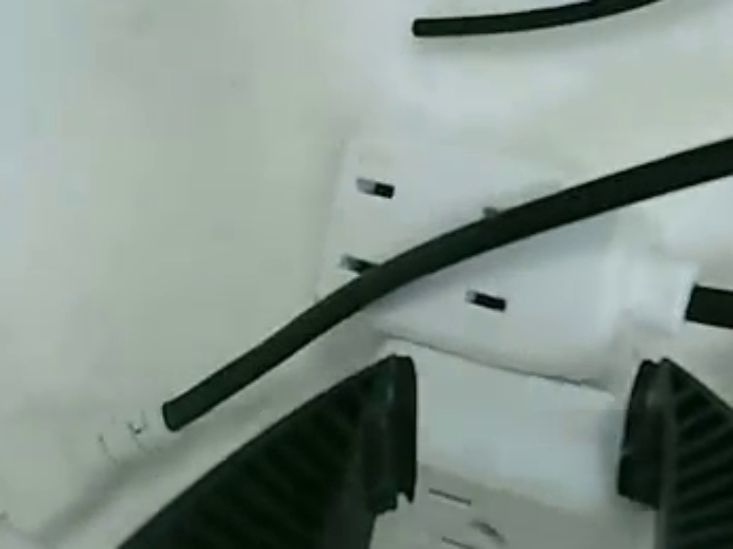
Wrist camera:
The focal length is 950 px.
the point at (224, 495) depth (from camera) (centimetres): 10.6
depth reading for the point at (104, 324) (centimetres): 20.5
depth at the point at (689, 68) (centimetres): 15.3
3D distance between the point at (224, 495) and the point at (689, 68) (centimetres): 10.2
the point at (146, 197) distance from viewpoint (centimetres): 20.2
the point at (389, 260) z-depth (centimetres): 14.7
